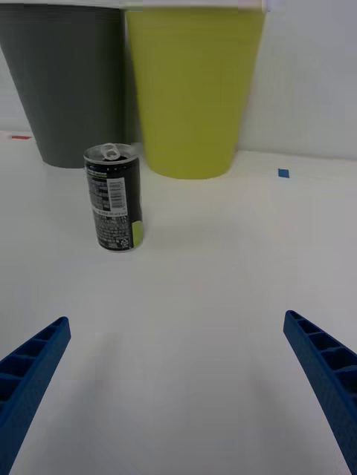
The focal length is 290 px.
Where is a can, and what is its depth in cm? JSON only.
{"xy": [113, 197], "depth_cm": 27.7}
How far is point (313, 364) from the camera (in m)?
0.111
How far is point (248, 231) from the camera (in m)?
0.358
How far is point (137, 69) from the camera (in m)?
0.413
